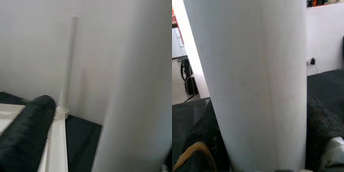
> Does the gap between the lens and the leg at (250, 74) exceed 3 cm?
yes
> Along the viewing direction, how far away is the spot at (342, 111) (cm)? Roughly is fine. Answer in a sentence.
The distance between the lens and the spot at (342, 111) is 37 cm.
> The spot at (267, 144) closer than 3 cm to the lens?
no
> Any idea how far the spot at (267, 144) is from the spot at (257, 91) (cm)? Roughly is fine. Answer in a sentence.
The Euclidean distance from the spot at (267, 144) to the spot at (257, 91) measures 2 cm.
> So how far is the spot at (342, 111) from the leg at (250, 74) (cm)? Roughly is fine. Answer in a sentence.
The leg at (250, 74) lies at a distance from the spot at (342, 111) of about 37 cm.
> Give me the range from the camera to the spot at (335, 88). (in cm) Roughly is fine. Answer in a sentence.
From the lens, the spot at (335, 88) is about 47 cm away.
> What distance separates the spot at (234, 156) from the camera (cm)? Roughly is fine. Answer in a sentence.
The range from the camera to the spot at (234, 156) is 6 cm.
> Less than 3.5 cm from the camera: is that where the spot at (302, 65) is?
no
